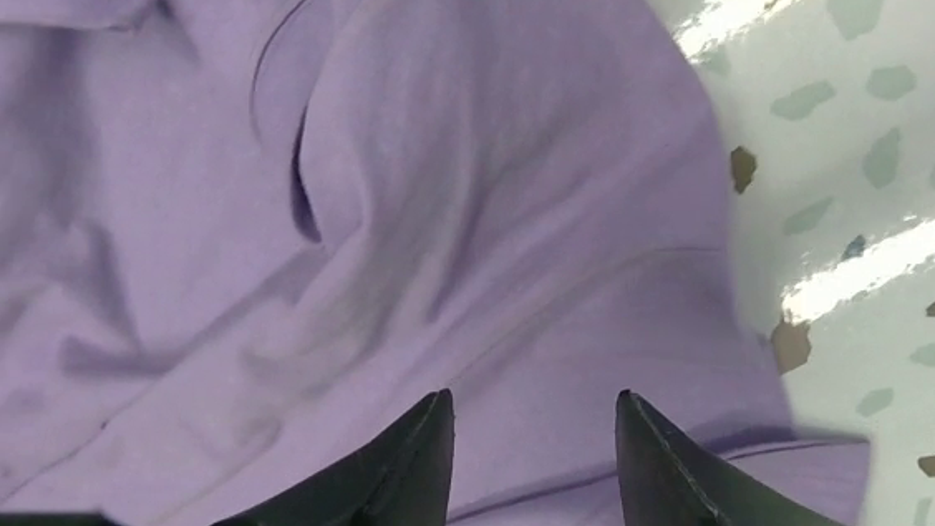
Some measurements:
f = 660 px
fingertip advance needed to reach the lavender cloth @ (335, 168):
3 in
the lavender cloth @ (335, 168) lateral offset relative to the gripper:
left 2 in
